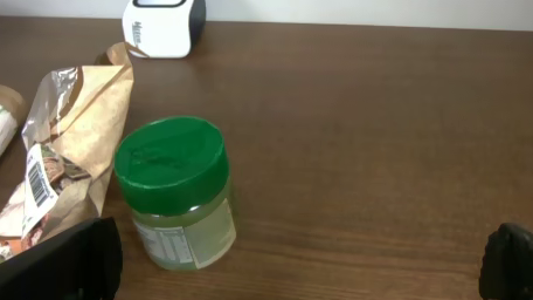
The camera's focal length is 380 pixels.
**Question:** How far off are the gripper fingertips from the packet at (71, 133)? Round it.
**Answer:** About 23cm straight-line.

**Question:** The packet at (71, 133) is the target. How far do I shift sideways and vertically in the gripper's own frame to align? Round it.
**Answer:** Go 16cm left and 6cm down.

